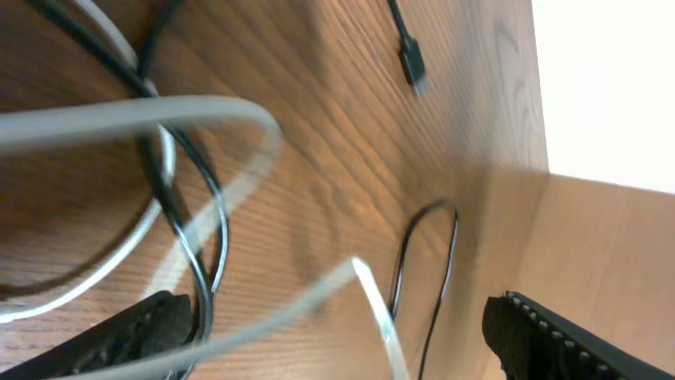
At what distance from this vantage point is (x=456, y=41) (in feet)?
0.948

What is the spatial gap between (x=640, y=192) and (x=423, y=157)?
0.821m

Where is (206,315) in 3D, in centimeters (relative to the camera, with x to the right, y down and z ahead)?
(-5.8, 5.4, 14.7)

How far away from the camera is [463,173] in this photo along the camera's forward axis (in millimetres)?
380

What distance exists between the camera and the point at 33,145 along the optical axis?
94 mm

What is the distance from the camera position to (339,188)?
8.18 inches

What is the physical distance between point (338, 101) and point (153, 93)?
98 millimetres

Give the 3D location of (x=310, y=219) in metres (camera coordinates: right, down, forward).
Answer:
(-0.017, 0.016, 0.194)

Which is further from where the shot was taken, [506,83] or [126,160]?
[506,83]

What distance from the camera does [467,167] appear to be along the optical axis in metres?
0.388

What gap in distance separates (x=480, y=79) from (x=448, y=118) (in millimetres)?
81

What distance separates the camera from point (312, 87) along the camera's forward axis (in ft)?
0.563

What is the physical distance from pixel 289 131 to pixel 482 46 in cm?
26.5

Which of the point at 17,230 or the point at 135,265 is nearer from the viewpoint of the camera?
the point at 17,230

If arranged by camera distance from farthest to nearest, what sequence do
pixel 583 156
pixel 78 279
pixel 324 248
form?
pixel 583 156
pixel 324 248
pixel 78 279

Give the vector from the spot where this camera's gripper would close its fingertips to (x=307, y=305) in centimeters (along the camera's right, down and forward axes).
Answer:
(-1.9, 3.7, 11.6)

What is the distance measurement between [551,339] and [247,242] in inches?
4.97

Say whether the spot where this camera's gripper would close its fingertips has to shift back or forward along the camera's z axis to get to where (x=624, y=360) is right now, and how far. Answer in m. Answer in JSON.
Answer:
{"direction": "back", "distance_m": 0.035}

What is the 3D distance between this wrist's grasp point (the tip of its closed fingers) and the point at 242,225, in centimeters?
7.8

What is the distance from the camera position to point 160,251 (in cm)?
13.0

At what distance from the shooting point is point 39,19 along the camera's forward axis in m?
0.089

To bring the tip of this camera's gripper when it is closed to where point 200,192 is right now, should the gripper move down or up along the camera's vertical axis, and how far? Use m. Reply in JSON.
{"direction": "up", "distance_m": 0.033}

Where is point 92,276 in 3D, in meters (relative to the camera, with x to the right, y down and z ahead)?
(-0.083, 0.028, 0.113)

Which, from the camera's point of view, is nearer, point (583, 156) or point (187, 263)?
point (187, 263)

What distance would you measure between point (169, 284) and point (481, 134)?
1.199 feet

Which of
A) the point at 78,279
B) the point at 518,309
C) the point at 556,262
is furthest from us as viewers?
the point at 556,262

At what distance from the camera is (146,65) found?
0.109 metres
